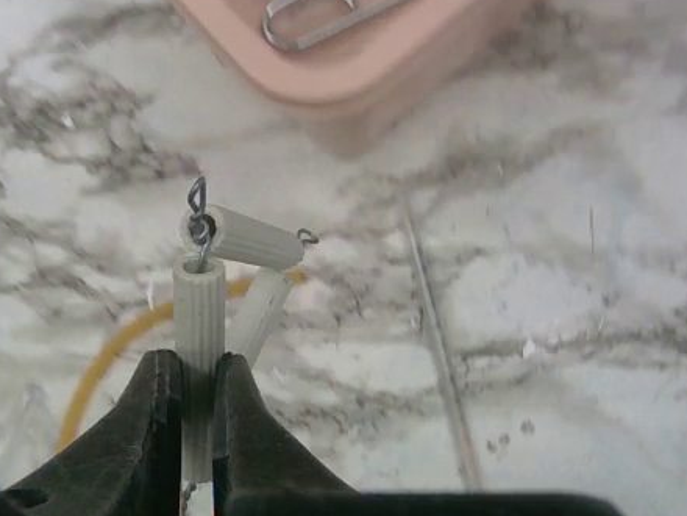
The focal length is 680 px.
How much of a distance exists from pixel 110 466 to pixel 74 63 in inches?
14.16

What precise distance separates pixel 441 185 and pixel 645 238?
97mm

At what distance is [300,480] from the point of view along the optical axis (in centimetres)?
7.8

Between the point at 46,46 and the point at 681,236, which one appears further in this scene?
the point at 46,46

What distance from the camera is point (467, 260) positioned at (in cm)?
35.1

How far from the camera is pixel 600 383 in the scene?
1.109 ft

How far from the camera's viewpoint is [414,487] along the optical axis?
13.17 inches

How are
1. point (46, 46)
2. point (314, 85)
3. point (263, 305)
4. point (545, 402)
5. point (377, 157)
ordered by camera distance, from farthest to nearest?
point (46, 46)
point (377, 157)
point (545, 402)
point (314, 85)
point (263, 305)

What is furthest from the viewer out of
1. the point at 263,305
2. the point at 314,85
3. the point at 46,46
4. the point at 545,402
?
the point at 46,46

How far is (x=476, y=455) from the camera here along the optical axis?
0.335m

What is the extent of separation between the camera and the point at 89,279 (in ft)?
1.185

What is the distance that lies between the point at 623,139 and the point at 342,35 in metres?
0.148

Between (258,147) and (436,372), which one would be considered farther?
(258,147)

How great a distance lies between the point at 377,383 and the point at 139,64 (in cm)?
22.2

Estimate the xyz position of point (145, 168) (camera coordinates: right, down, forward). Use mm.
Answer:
(-111, -51, 370)

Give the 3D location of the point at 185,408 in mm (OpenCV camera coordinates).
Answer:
(-25, 24, 104)

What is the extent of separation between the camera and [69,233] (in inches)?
14.42

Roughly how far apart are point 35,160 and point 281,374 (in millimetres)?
191

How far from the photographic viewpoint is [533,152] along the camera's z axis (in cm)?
35.8

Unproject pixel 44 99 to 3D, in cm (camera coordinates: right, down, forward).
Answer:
(-17.7, -9.5, 38.1)

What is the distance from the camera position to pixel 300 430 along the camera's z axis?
13.45 inches

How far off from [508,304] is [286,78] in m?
0.180

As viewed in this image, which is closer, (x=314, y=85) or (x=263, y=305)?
(x=263, y=305)
